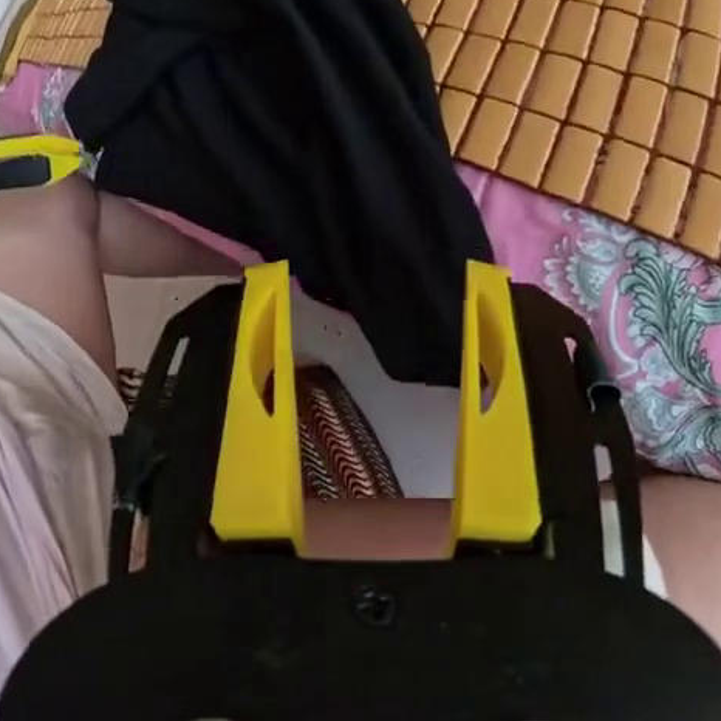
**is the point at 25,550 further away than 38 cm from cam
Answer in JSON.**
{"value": false}

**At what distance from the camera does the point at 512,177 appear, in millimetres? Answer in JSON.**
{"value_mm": 202}

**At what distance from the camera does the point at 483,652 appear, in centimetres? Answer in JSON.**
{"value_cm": 4.7}

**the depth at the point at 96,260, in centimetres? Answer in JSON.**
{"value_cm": 45.9}

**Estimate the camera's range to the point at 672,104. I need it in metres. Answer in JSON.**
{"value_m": 0.162}

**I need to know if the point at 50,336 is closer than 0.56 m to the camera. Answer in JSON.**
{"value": true}

